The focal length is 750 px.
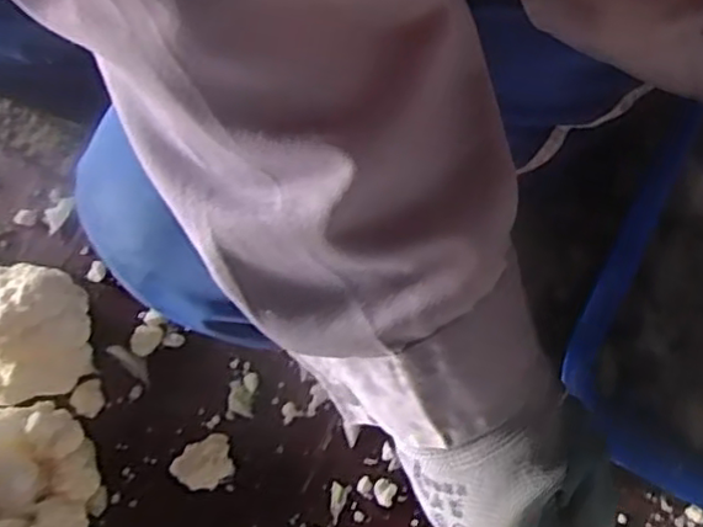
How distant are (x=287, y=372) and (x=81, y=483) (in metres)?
0.108

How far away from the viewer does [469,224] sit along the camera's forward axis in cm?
27.5

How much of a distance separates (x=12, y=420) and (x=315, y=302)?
199 millimetres

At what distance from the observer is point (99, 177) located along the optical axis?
13.84 inches

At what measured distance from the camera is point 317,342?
0.285 meters

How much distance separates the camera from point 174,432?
0.442 meters

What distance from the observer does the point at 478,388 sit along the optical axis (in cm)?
28.7

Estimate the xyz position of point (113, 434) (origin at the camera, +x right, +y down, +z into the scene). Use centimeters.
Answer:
(-11.6, 8.6, 44.8)

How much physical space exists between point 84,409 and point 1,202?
0.128m

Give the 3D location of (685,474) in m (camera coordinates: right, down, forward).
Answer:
(0.266, 0.169, 0.574)

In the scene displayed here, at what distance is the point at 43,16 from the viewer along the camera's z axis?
0.262 metres

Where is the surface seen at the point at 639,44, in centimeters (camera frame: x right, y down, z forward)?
(11.7, -8.9, 28.3)

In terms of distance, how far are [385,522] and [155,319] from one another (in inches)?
6.39

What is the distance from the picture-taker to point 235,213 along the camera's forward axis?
27.3 cm

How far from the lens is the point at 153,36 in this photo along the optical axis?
243 mm

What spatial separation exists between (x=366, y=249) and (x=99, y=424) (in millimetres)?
240

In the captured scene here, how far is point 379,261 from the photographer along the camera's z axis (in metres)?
0.272

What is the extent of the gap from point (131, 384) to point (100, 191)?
5.38 inches
